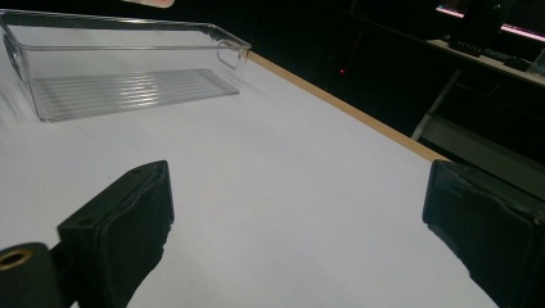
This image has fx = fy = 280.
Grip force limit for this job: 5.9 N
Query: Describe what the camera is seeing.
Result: Two dark gripper fingers are held apart over a white surface, with an empty clear plastic bin at the upper left and a dim room behind.
Query: Depth estimate for the empty tray seen at <130, 84>, please. Answer in centimeters. A rough figure will do. Digits only.
Result: 32
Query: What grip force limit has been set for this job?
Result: The grip force limit is 5.9 N.
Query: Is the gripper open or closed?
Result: The gripper is open, with its two fingers spread well apart.
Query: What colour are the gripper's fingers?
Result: Black or very dark
